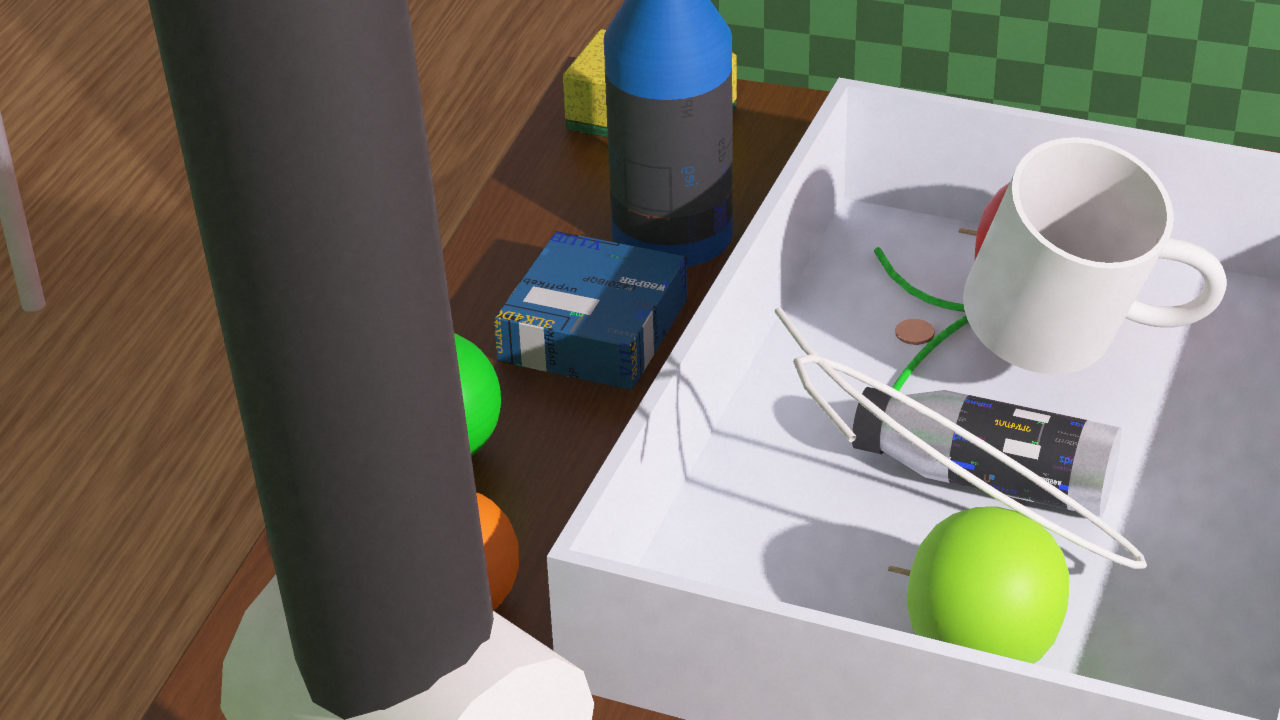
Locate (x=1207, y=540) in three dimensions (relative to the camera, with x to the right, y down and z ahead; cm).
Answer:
(25.8, 8.2, 103.6)

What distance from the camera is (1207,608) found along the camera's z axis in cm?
100.1

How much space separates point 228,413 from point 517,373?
1482 mm

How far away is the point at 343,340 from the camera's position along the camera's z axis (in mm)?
652

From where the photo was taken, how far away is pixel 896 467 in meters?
1.082

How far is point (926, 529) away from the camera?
1.047m

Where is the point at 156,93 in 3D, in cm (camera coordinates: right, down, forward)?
(-66.4, -36.6, 313.4)

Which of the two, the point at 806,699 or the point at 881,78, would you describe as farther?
the point at 881,78

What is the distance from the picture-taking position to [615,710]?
38.08 inches

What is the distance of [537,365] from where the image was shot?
1151 millimetres

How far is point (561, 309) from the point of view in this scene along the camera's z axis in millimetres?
1146

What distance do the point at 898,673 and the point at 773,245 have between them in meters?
0.305

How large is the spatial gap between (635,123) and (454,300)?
0.135m

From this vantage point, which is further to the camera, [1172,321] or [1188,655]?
[1172,321]

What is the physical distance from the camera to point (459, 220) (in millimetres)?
2869

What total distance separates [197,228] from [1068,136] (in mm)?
1857

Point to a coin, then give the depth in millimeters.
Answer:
(914, 331), 1162 millimeters

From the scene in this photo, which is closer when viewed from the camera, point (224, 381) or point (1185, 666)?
point (1185, 666)
